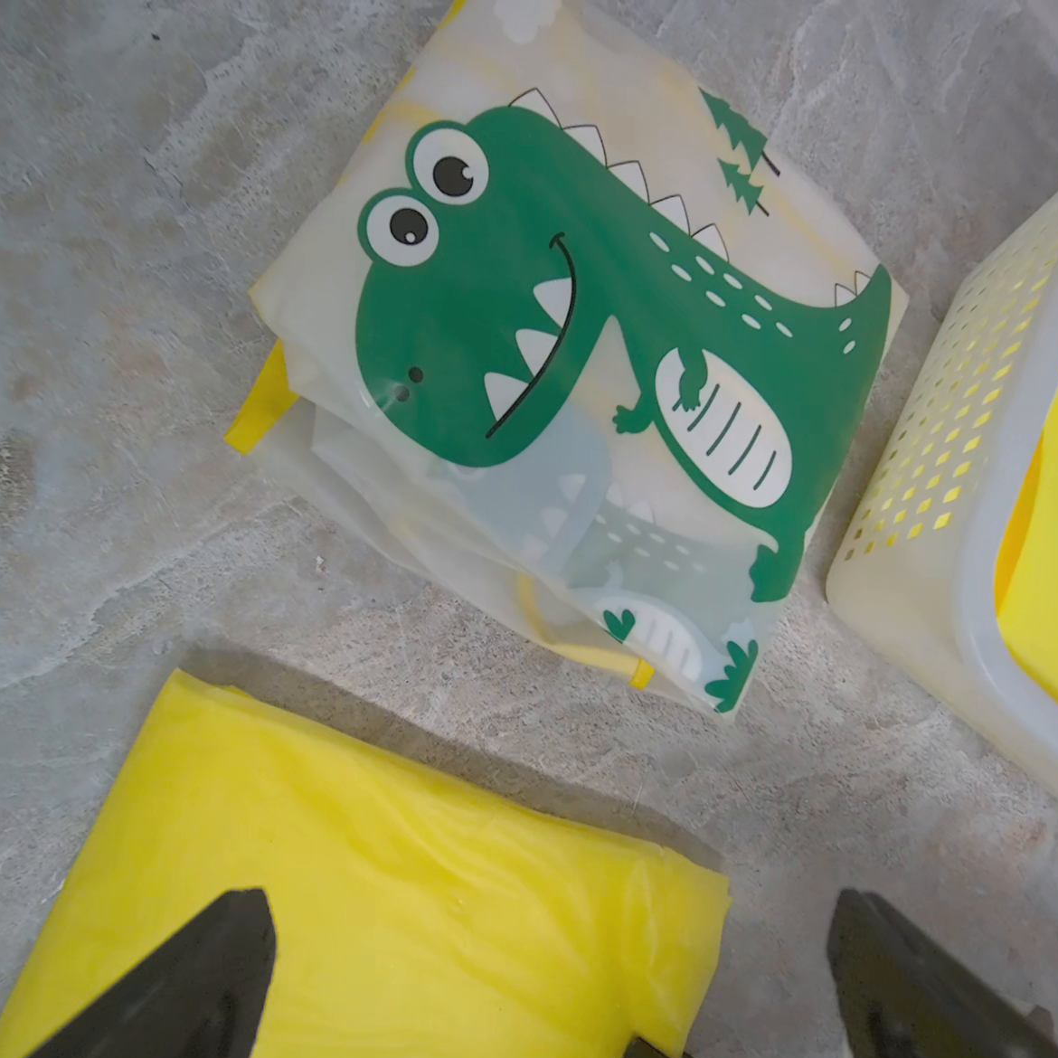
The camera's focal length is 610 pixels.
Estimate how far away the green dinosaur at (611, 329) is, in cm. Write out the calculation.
Actual size ≈ 20.0 cm
Endpoints: (361, 216), (850, 438)
Size in the image = sqrt((850 - 361)^2 + (438 - 216)^2) = 537 px
Distance = focal length * actual size / size in the image = 610 * 20.0 / 537 = 22.7 cm
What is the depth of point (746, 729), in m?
0.272
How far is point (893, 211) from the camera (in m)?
0.312
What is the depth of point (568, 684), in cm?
24.6
